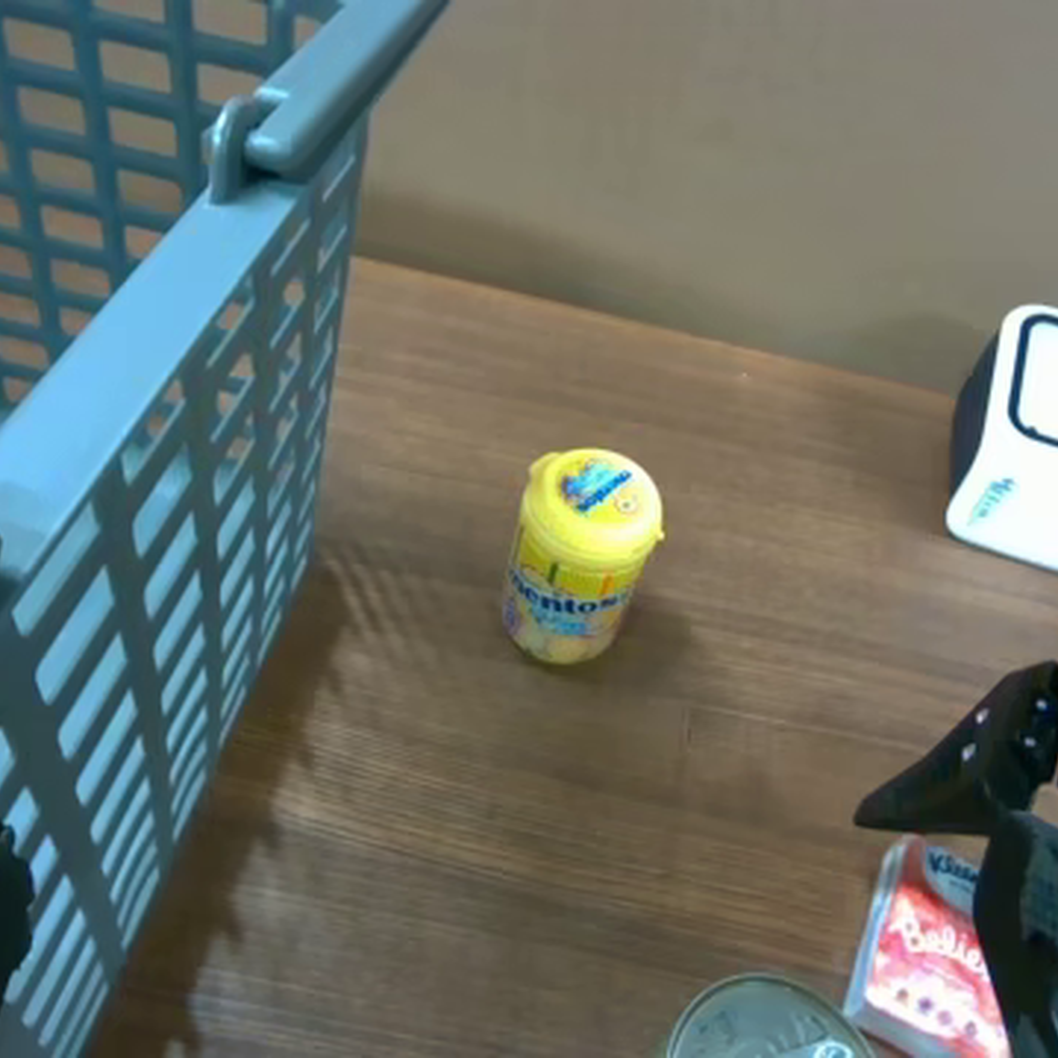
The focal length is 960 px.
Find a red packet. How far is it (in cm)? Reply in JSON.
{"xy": [924, 1000], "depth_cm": 33.2}
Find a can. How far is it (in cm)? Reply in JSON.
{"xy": [592, 533], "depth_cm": 37.2}
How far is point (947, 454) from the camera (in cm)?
57.3
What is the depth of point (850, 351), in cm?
62.1
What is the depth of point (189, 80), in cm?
31.4
